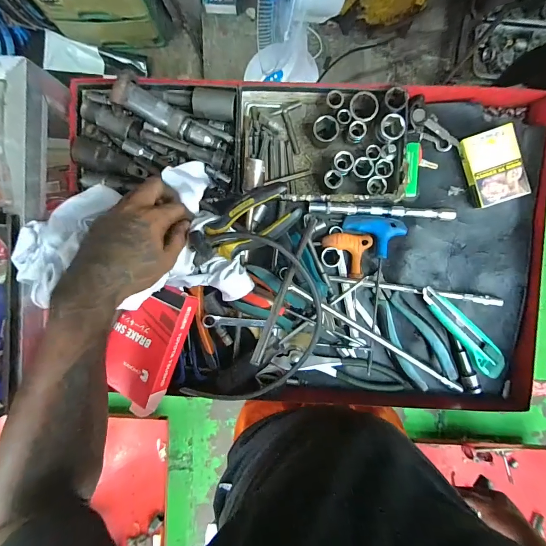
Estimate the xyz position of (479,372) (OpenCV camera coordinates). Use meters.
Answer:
(0.274, 0.131, 0.429)

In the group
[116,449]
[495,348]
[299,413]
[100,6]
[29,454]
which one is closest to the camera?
[29,454]

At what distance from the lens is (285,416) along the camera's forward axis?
0.513 meters

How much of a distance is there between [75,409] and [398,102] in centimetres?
50.2

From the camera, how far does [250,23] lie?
1.257 metres

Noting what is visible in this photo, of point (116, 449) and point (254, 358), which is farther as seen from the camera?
point (116, 449)

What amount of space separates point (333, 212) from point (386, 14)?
3.391ft

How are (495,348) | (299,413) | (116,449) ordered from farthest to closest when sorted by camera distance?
(116,449) > (299,413) > (495,348)

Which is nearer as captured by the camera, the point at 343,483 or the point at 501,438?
the point at 343,483

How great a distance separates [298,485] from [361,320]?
26.1cm

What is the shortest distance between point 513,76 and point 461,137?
0.549 meters

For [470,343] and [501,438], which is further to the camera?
[501,438]

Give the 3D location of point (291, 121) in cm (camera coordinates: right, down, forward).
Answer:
(2.5, -20.6, 44.0)

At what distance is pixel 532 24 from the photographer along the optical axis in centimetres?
113.8

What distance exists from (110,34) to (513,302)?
1.669 meters

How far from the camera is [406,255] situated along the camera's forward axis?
442 millimetres

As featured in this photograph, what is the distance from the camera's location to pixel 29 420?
29.2cm

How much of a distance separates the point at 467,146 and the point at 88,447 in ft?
1.821

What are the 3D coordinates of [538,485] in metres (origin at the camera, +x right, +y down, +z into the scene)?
(0.988, 0.791, 1.203)

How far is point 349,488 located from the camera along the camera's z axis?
46.3 centimetres

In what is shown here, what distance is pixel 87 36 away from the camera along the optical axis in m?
1.319

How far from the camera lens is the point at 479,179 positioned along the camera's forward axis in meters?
0.410

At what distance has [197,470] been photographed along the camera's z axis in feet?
4.669
